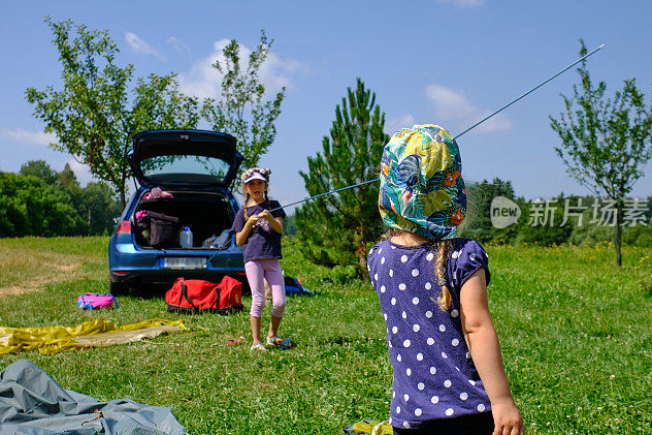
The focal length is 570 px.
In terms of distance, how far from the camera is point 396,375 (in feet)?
6.28

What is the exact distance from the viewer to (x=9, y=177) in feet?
222

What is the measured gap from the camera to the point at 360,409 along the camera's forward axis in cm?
359

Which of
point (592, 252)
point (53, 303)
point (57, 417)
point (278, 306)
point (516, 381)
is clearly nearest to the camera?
point (57, 417)

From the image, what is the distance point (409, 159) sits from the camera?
1748 millimetres

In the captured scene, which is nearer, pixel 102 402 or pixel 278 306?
pixel 102 402

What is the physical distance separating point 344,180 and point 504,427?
815 cm

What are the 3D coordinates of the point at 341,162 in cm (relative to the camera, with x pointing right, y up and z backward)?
(27, 93, -969)

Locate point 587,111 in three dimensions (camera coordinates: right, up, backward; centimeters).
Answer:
(650, 265, -1445)

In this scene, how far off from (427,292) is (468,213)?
1.05 feet

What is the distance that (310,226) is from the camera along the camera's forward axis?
10.5 meters

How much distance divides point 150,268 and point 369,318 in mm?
3034

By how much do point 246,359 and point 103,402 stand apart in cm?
150

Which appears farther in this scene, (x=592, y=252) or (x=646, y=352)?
(x=592, y=252)

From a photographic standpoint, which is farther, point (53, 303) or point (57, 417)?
point (53, 303)

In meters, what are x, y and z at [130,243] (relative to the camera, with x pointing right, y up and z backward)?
(-2.65, -0.35, -7.66)

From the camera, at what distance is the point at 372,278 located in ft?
6.59

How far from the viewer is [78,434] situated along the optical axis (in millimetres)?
2921

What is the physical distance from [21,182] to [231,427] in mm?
76448

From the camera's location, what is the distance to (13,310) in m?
7.57

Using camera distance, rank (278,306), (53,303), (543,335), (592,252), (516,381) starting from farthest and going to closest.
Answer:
(592,252)
(53,303)
(543,335)
(278,306)
(516,381)

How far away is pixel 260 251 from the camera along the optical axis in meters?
5.17

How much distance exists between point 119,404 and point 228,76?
13.2m
